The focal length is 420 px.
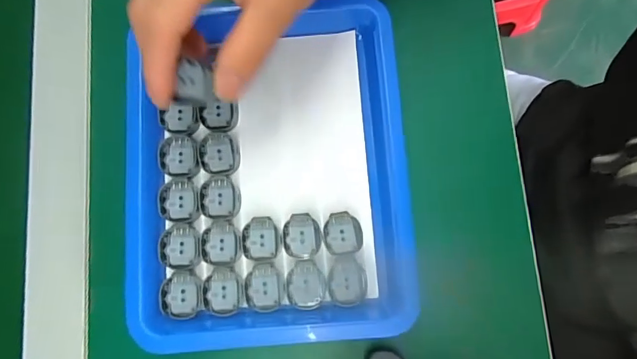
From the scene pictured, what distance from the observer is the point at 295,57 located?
29.3 cm

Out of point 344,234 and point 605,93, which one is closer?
point 344,234

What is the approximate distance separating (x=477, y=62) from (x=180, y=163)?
9.56 inches

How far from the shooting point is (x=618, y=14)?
36.20 inches

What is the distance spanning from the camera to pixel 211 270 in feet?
0.883

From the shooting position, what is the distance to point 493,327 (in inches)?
12.06

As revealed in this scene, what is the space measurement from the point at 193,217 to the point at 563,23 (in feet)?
3.723

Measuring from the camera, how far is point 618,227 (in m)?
0.314

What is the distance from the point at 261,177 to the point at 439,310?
0.164 metres

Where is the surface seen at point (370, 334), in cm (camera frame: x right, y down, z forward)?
(3.1, 9.1, 25.2)

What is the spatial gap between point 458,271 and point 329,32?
0.668 feet

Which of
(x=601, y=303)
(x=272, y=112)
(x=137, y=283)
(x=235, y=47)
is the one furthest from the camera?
(x=601, y=303)

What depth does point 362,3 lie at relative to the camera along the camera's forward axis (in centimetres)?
28.3

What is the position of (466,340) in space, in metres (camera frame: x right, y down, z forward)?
(0.105, 0.114, 0.304)

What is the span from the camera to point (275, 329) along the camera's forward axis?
0.254 metres

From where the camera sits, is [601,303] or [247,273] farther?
[601,303]

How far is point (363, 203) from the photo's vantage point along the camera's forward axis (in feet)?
0.975

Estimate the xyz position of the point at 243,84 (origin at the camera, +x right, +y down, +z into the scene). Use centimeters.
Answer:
(-4.0, -5.1, 22.6)

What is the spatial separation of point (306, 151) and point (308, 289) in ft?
0.312

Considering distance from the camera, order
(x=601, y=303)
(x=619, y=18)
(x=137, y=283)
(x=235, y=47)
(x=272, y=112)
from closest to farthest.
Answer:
1. (x=235, y=47)
2. (x=137, y=283)
3. (x=272, y=112)
4. (x=601, y=303)
5. (x=619, y=18)

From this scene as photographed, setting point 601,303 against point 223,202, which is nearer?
point 223,202

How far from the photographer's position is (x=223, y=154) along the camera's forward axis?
0.284m

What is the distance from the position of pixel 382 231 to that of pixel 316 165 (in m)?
0.065
